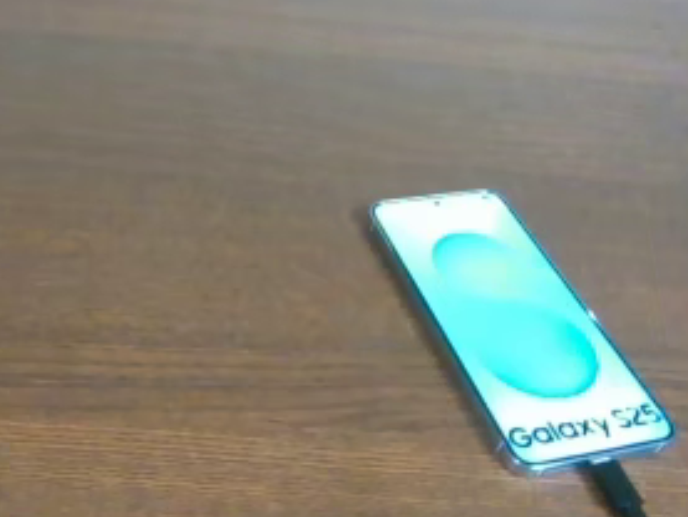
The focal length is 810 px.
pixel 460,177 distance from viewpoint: 17.4 in
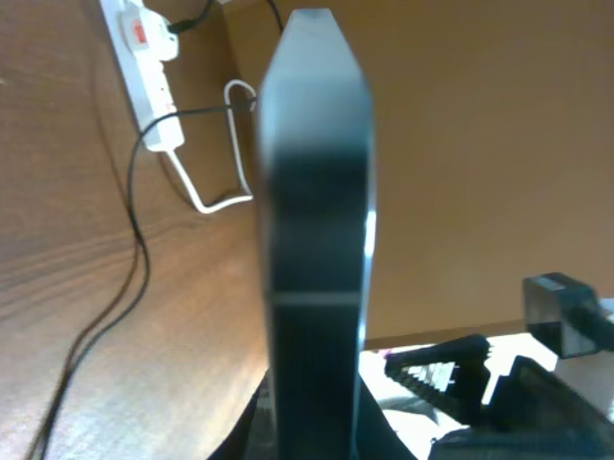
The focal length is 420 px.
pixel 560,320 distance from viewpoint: 9.2 in
